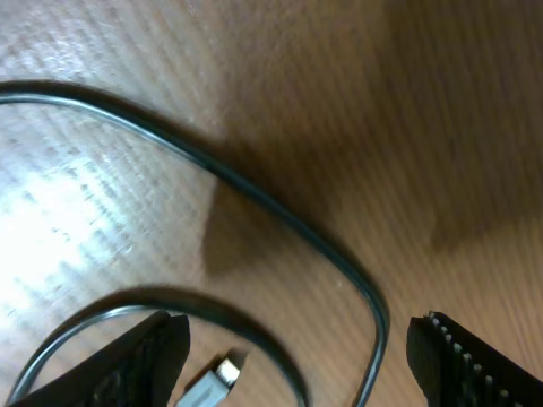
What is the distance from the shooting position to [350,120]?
94 mm

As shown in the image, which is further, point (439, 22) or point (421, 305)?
point (421, 305)

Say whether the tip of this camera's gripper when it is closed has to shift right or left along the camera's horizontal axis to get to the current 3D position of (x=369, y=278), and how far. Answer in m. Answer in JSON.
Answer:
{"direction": "right", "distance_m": 0.025}

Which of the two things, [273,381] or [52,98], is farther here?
[273,381]

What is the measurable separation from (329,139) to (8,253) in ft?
0.302

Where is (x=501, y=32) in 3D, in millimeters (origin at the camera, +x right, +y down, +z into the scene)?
(57, -42, 86)

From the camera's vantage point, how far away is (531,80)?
3.60 inches

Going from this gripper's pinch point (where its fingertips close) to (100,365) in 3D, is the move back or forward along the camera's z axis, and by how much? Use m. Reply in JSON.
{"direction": "back", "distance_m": 0.027}

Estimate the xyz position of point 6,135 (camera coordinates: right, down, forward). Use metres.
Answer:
(-0.062, -0.016, 0.090)

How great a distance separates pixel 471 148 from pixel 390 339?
0.242ft

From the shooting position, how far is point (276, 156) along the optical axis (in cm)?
9.7

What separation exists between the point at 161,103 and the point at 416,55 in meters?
0.063

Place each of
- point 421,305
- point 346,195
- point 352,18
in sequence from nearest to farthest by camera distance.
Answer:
point 352,18, point 346,195, point 421,305

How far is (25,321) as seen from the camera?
0.115m

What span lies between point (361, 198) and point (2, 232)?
9.7 centimetres

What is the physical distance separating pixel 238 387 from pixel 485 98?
126 millimetres

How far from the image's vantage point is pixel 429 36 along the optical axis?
8.5 cm

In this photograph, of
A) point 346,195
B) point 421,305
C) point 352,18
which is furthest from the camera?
point 421,305

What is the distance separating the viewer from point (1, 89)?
8.6 cm

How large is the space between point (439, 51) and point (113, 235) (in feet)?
0.321

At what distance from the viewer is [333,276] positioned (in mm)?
116

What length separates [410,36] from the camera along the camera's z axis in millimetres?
85

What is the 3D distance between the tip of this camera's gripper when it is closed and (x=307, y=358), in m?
0.044

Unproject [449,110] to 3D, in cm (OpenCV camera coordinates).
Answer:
(4.7, -2.5, 9.4)

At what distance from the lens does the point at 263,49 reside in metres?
0.085

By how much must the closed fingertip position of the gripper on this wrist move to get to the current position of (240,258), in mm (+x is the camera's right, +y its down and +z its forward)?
(-16, -18, 16)

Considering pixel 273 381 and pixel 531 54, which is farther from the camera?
pixel 273 381
